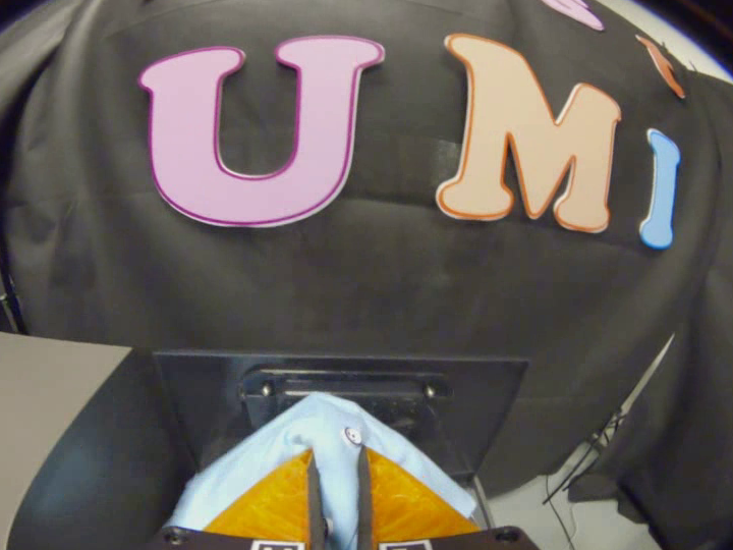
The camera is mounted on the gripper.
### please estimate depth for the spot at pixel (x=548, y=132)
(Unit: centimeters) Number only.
35.5

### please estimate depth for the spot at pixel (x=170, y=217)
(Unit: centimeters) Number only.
39.5

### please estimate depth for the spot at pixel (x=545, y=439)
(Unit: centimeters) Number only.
65.2

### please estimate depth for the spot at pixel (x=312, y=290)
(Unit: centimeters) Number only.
44.6

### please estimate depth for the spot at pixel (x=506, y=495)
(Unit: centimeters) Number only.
95.3

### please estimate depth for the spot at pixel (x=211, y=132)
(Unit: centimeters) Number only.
34.3

